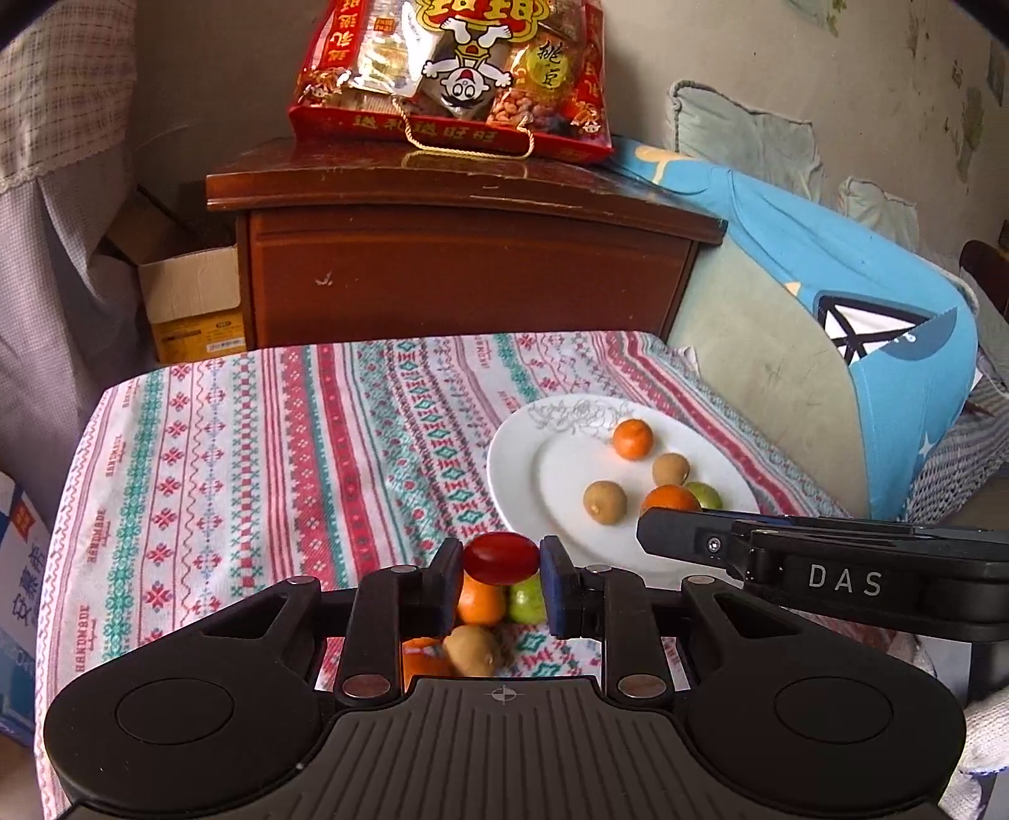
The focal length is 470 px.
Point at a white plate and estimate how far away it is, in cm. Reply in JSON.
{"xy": [552, 448], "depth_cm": 34.3}
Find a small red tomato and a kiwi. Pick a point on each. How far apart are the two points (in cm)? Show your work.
Small red tomato: at (499, 559), depth ≈ 14.1 cm
Kiwi: at (604, 499), depth ≈ 28.5 cm
Difference across the image ≈ 6.3 cm
Depth difference = 28.5 − 14.1 = 14.4 cm
Straight-line distance = √(difference across the image² + depth difference²) = √(6.3² + 14.4²) = 15.7 cm
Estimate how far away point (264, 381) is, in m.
0.34
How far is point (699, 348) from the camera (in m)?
0.50
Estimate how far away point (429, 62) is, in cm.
39.9
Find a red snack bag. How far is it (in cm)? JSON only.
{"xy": [460, 75], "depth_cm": 42.0}
